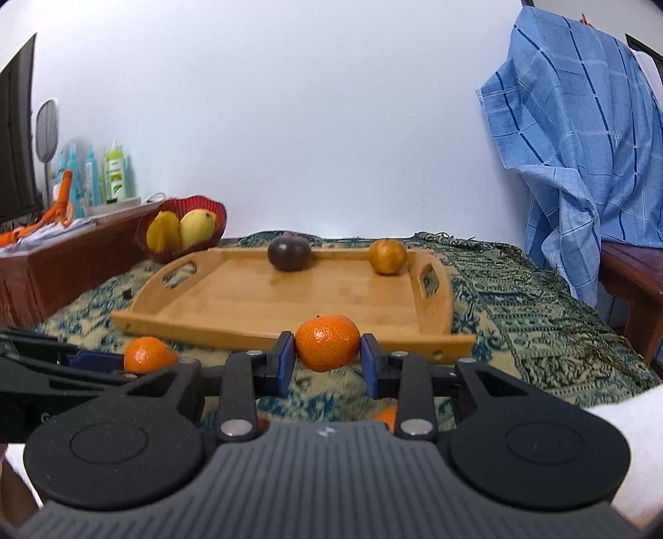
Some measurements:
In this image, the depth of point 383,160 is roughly 727 millimeters.
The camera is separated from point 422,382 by 78 millimeters.
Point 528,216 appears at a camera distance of 704 millimeters.
